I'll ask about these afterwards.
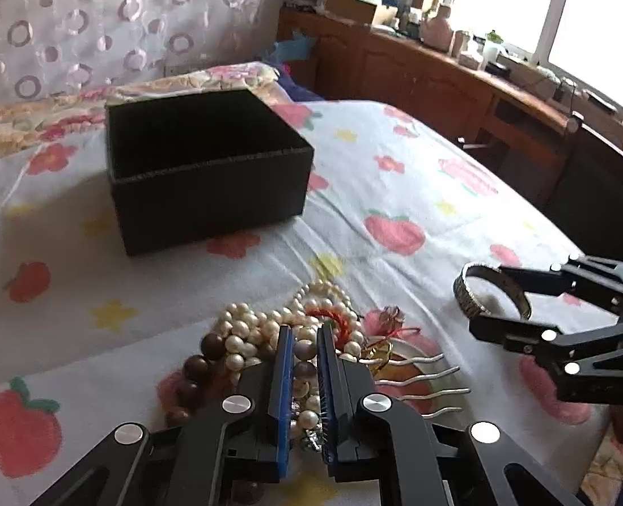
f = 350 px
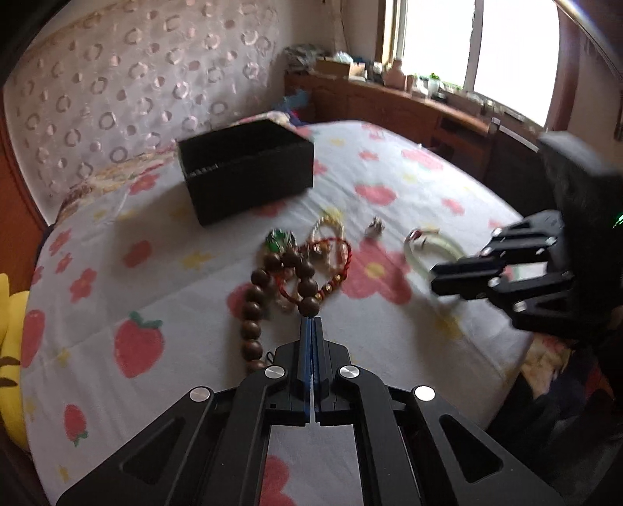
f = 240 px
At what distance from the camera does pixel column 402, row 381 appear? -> Roughly 129 millimeters.
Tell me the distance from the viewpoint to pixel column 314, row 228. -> The depth is 214 millimeters.
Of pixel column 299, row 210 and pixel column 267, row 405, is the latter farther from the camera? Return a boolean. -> False
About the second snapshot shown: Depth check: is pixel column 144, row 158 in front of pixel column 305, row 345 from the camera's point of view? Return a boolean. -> False
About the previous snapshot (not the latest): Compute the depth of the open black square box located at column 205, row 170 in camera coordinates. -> It's roughly 184 millimeters from the lens.
